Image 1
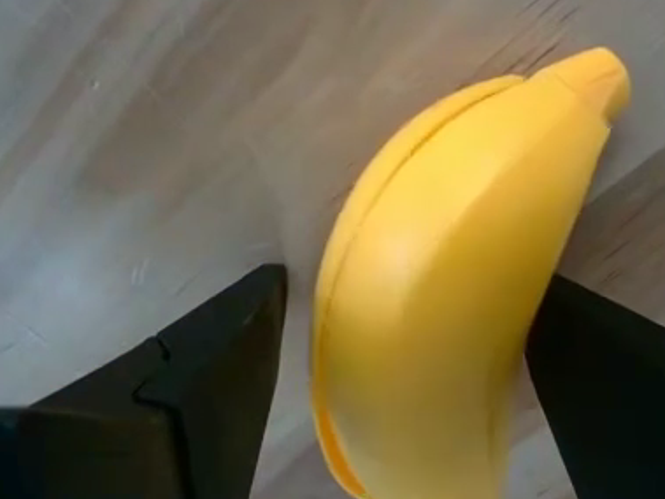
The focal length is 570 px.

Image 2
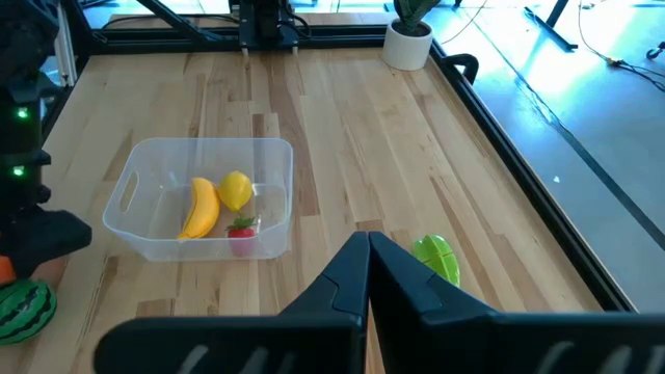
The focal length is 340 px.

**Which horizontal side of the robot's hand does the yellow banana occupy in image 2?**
Left

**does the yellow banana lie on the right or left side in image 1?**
Right

